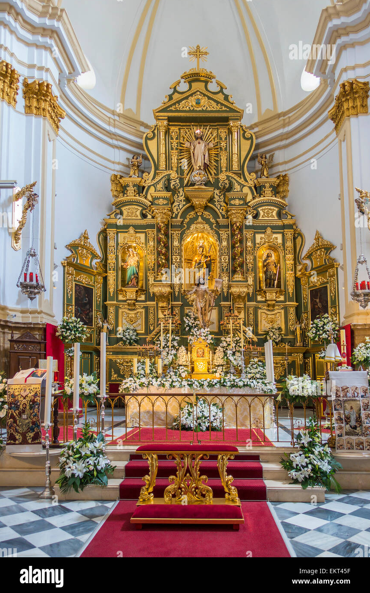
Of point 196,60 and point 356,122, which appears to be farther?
point 196,60

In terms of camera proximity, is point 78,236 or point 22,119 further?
point 78,236

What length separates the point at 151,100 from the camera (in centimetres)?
2030

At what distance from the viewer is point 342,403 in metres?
7.16

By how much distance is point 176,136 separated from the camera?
1814 centimetres

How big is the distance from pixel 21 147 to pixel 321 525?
1140cm

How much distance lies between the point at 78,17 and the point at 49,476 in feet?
53.1

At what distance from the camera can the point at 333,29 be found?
43.0ft

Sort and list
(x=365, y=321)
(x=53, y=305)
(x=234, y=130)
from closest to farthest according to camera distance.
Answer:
(x=365, y=321)
(x=53, y=305)
(x=234, y=130)

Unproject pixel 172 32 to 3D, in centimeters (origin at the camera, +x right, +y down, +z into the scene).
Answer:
(-55, -1141, 1980)

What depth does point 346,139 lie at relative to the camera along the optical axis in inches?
516

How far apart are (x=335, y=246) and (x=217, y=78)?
1045 centimetres

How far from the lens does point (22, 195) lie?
11603mm

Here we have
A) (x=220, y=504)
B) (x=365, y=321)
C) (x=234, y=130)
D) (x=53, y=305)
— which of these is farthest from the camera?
(x=234, y=130)

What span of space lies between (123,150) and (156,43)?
5.02 meters

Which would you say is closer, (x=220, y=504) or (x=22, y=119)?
(x=220, y=504)

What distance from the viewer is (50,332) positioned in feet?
40.2

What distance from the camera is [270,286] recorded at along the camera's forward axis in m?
17.1

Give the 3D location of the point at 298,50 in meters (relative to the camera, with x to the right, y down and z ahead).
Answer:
(4.38, -9.49, 17.69)

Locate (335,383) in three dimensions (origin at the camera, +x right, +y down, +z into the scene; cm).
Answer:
(237, 137, 724)

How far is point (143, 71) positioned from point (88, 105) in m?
4.47

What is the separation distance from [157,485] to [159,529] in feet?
3.56

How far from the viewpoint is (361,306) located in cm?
1154
